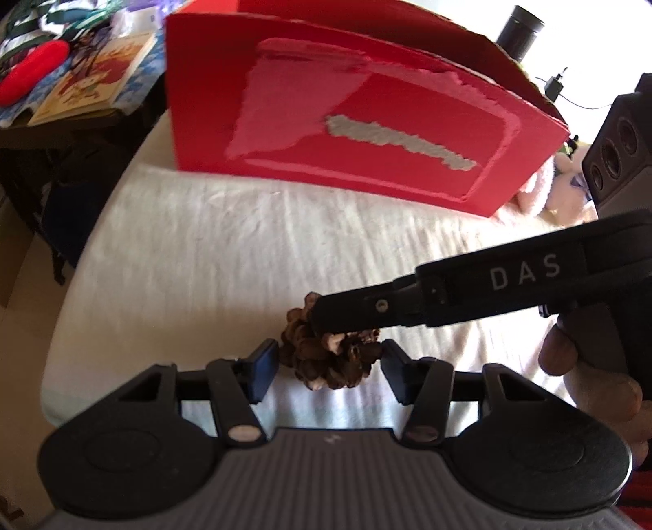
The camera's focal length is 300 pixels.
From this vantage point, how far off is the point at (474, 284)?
7.3 cm.

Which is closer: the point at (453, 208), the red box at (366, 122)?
The red box at (366, 122).

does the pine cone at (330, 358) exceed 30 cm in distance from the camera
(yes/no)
No.

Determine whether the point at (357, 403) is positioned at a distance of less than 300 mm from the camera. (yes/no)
Yes.

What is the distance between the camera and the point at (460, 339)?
20.4 cm.

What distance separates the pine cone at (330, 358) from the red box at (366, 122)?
14.4 cm.

